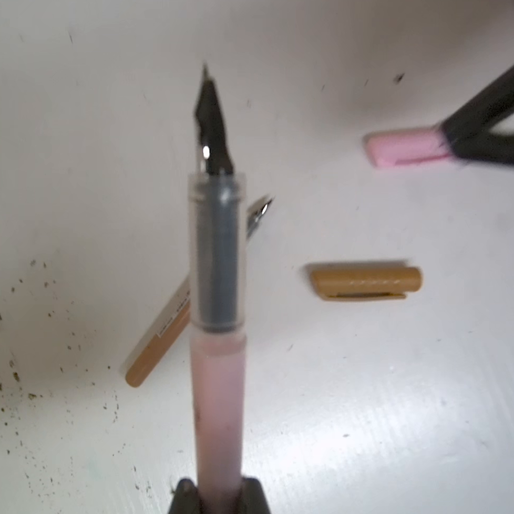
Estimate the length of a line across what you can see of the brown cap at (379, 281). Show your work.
Real size ≈ 5.8 cm
Opposite edges: (311, 283), (422, 280)
Size in pixels = √((422 − 311)² + (283 − 280)²) = 111 px
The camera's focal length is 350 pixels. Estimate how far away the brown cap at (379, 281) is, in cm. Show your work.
Distance = focal length × real size / size in pixels = 350 × 5.8 / 111 = 18.3 cm
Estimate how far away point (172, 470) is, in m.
0.195
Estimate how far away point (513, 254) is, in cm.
19.5
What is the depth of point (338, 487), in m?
0.195
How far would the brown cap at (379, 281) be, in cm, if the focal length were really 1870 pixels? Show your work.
Distance = focal length × real size / size in pixels = 1870 × 5.8 / 111 = 97.7 cm
